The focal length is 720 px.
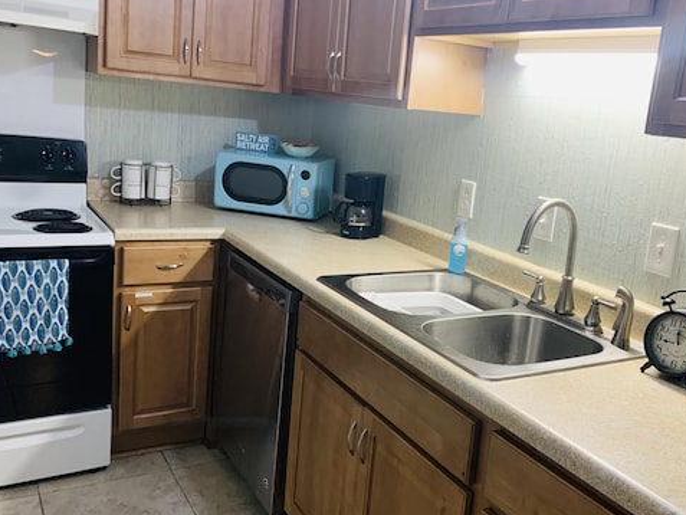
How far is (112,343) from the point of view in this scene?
2.59 meters

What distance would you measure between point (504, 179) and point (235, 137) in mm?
1418

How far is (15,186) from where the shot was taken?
2.81 meters

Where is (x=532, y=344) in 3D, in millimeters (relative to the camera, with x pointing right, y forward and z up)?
(499, 1869, -229)

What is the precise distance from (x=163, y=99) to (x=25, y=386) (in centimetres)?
130

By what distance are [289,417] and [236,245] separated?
25.6 inches

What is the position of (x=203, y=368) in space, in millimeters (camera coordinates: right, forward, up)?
(-525, 2760, -421)

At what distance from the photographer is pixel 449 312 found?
7.02ft

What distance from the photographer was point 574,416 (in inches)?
49.7

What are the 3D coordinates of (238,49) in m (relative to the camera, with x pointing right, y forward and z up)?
(-0.41, 2.83, 0.82)

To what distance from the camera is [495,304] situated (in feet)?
6.83

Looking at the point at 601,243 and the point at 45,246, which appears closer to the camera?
the point at 601,243

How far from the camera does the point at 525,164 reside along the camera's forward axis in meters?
2.12

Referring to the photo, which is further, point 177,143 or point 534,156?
point 177,143

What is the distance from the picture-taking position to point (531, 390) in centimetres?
136

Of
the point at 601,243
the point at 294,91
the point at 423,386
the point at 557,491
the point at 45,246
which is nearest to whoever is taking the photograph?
the point at 557,491

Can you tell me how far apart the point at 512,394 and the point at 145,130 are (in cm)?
223

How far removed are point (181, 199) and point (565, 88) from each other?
181cm

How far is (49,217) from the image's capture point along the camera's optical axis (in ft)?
8.58

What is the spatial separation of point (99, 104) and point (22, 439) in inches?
51.9

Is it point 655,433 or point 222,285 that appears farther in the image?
point 222,285

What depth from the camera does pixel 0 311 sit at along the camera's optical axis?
231 centimetres

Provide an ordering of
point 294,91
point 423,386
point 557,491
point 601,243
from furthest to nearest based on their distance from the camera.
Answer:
point 294,91 > point 601,243 > point 423,386 > point 557,491
